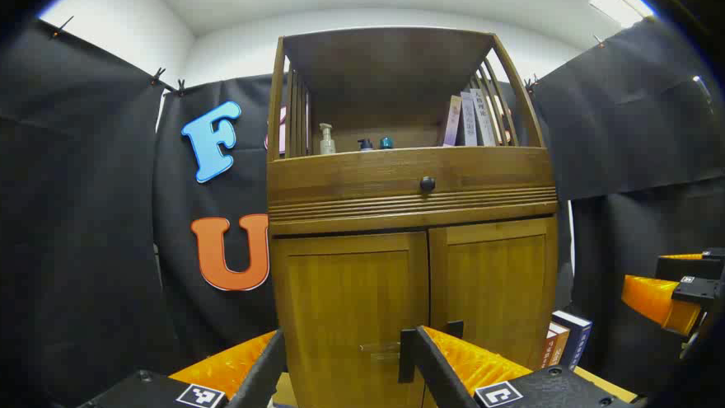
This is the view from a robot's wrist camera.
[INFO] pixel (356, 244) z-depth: 434 mm
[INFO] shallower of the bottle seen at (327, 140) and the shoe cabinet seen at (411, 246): the shoe cabinet
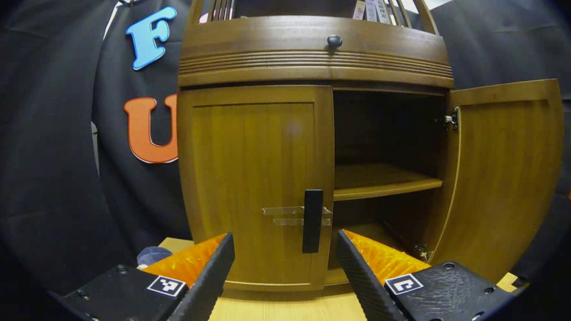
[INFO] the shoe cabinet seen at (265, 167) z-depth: 244 mm
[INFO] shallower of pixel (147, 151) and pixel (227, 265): pixel (227, 265)
